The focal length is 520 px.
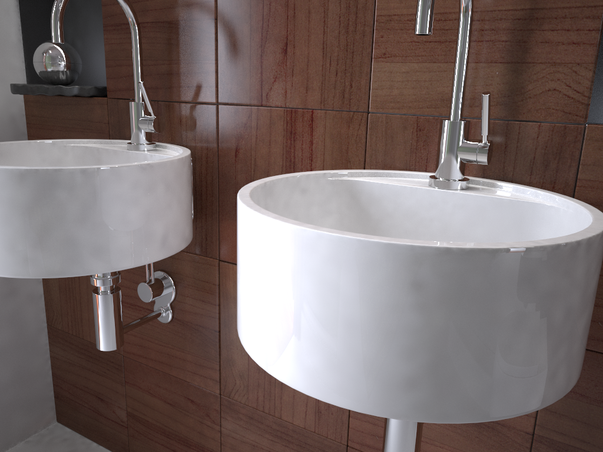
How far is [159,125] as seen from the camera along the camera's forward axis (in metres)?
1.03

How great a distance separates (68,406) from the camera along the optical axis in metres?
1.51

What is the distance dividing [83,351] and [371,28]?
1.12 metres

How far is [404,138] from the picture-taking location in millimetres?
828

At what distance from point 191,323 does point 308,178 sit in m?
0.55

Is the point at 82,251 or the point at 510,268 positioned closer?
the point at 510,268

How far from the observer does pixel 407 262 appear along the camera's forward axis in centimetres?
43

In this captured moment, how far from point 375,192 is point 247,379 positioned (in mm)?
552

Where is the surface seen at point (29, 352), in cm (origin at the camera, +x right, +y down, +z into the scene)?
(-75, 35, 145)

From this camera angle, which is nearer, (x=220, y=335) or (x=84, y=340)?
(x=220, y=335)

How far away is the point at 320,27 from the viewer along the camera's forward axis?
865 mm

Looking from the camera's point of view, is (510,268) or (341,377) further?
(341,377)

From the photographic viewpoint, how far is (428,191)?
745mm

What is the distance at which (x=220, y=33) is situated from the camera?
0.97 m

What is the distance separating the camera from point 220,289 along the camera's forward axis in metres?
1.10

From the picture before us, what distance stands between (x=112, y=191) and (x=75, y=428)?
1.03 m

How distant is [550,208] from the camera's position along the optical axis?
0.66 m

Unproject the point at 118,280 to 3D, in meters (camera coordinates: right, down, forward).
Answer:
(-0.36, 0.11, 1.04)

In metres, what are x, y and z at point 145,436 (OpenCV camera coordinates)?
(-0.40, 0.54, 1.35)

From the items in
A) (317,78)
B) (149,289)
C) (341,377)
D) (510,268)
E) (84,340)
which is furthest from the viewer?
(84,340)

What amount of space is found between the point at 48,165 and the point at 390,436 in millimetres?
859

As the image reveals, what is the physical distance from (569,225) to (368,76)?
1.27ft

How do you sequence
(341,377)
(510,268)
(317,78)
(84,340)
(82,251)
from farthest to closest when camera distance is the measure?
1. (84,340)
2. (317,78)
3. (82,251)
4. (341,377)
5. (510,268)
